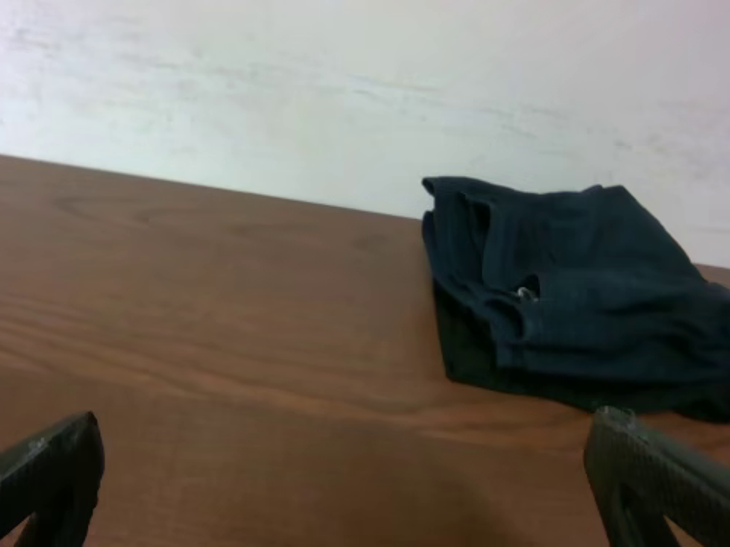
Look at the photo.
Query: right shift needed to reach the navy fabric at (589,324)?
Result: Yes.
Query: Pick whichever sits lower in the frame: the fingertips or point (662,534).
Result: Point (662,534).
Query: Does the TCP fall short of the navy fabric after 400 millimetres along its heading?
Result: No.
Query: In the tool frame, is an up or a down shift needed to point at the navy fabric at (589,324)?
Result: Down.
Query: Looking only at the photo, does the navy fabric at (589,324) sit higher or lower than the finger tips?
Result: Higher.
